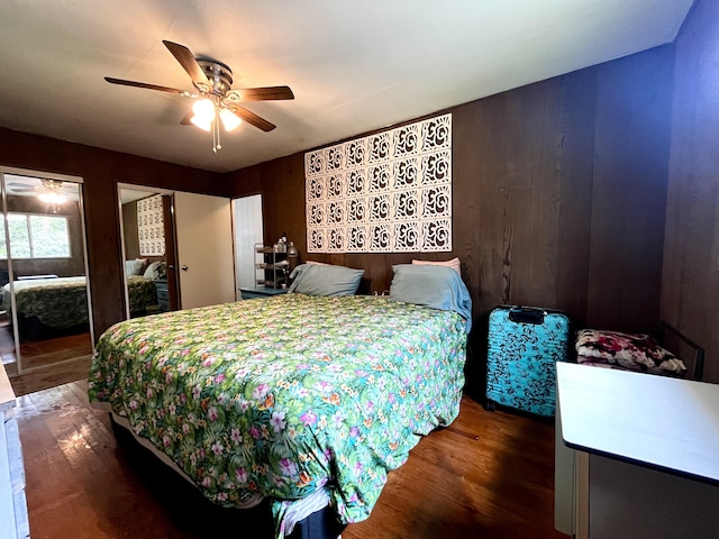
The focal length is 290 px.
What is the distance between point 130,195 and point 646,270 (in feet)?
21.4

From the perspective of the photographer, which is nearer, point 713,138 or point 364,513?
point 364,513

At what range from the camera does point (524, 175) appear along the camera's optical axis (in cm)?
229

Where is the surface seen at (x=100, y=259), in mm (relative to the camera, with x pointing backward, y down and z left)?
(-3480, -114, 3085)

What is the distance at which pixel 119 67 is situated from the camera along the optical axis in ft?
6.47

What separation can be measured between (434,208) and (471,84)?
3.26ft

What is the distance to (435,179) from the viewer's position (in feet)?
8.89

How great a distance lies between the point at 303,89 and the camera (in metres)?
2.29

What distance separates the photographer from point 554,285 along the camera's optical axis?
2203 millimetres

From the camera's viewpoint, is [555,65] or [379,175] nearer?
[555,65]

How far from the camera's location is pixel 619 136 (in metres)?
1.94

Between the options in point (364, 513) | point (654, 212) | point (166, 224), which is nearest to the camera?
point (364, 513)

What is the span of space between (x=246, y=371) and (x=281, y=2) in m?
1.76

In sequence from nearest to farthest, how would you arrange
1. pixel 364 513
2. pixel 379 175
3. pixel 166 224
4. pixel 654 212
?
pixel 364 513, pixel 654 212, pixel 379 175, pixel 166 224

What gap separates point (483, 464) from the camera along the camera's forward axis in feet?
5.42

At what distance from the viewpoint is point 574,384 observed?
93 centimetres

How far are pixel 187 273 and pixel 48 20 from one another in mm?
3143

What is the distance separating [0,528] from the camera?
2.40 feet

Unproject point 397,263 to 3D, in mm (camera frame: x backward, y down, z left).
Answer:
(-3025, -64, -390)

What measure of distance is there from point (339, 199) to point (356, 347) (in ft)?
7.65

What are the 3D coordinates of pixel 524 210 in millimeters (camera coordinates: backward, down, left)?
(-2301, -464, -1296)

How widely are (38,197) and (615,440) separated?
198 inches

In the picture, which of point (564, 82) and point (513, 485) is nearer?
point (513, 485)
